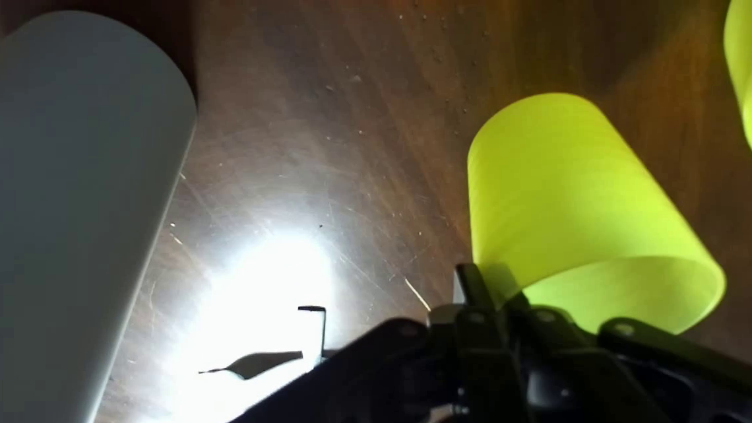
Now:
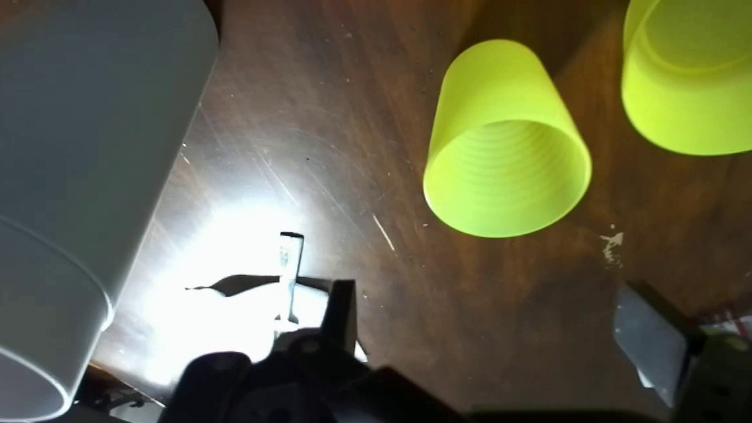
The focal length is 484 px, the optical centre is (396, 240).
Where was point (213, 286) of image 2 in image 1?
[229, 368]
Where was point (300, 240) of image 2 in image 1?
[322, 313]
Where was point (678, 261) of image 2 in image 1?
out of view
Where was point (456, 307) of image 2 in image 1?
hidden
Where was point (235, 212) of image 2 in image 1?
[242, 291]
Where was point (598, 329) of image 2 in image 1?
hidden
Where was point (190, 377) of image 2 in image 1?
on the gripper
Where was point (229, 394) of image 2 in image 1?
on the gripper
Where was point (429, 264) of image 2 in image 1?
hidden
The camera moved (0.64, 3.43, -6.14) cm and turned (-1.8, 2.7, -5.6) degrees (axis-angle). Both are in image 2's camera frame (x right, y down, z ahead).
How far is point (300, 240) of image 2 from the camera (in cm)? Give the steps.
In image 1: (322, 313)
Lens distortion: small
Without the rotation = (322, 313) rotated by (1.8, -2.7, 5.6) degrees = (293, 289)
Shift in y = 289 − 240 = 49 px
Pixels from centre = 289 − 240 = 49 px
Depth = (focal length × move down − pixels from centre × move ahead) / shift = (484 × 3.43 − 49 × (-6.14)) / 49 = (1660.12 − (-300.86)) / 49 = 1960.98 / 49 = 40.0 cm
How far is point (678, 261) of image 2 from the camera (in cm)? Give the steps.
In image 1: out of view, so can't triangulate
Estimated depth ≈ 40.6 cm
